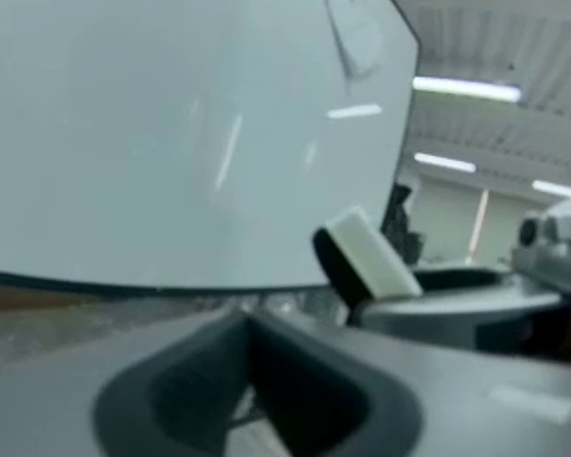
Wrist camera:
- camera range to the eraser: 14.5cm
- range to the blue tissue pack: not found
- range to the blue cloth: not in view
